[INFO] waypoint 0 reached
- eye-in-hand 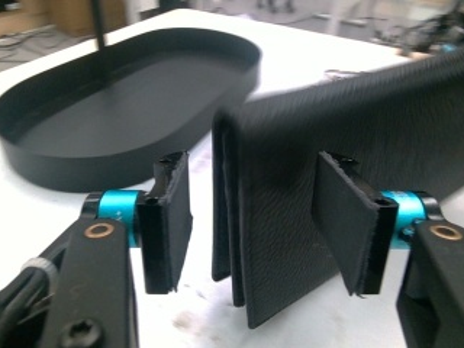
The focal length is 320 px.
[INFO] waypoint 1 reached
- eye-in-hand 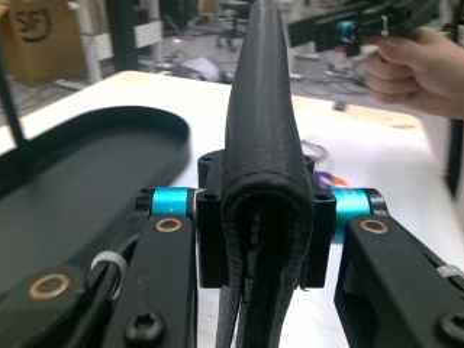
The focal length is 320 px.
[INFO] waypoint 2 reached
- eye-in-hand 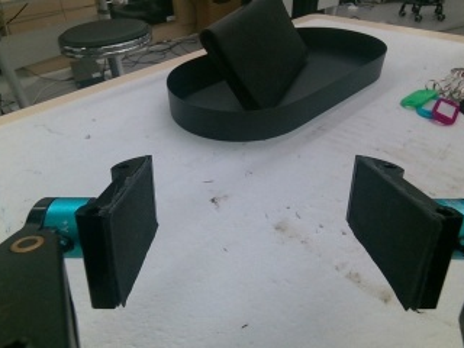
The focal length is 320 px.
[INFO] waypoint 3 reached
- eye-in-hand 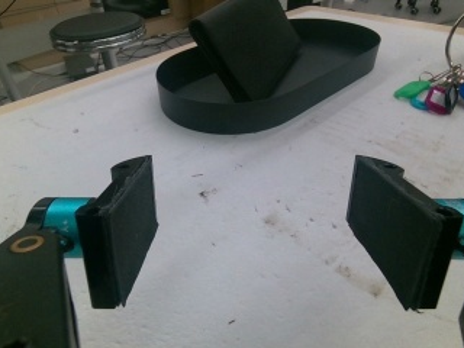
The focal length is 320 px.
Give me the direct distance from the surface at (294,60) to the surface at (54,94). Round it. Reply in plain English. Approximately 0.30 meters.
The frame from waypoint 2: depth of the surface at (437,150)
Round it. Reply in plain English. Around 0.27 meters.
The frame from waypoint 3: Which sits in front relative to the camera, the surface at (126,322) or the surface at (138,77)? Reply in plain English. Should be the surface at (126,322).
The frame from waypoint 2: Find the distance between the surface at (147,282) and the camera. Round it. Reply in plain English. It's 0.18 meters away.
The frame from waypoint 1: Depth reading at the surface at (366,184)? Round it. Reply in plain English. Looks like 0.34 meters.
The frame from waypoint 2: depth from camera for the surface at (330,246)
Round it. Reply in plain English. Close to 0.19 meters.
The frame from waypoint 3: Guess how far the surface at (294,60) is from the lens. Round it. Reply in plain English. 0.41 meters.
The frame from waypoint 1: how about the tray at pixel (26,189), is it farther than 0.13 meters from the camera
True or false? True
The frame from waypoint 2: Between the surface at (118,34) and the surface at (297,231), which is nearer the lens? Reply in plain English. the surface at (297,231)
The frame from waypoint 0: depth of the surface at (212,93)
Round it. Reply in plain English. 0.34 meters, roughly.
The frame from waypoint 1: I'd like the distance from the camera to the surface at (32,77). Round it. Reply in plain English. Roughly 2.16 meters.
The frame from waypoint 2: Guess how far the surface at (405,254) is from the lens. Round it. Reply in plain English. Looks like 0.08 meters.
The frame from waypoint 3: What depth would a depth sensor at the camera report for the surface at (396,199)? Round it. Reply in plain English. Its depth is about 0.09 meters.
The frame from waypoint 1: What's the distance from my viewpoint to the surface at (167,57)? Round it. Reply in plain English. Close to 2.82 meters.
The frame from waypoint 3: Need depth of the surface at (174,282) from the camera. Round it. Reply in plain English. I'd say 0.17 meters.
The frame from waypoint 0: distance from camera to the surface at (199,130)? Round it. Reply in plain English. The surface at (199,130) sits about 0.25 meters away.
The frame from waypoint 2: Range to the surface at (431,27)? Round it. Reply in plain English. It's 2.65 meters away.
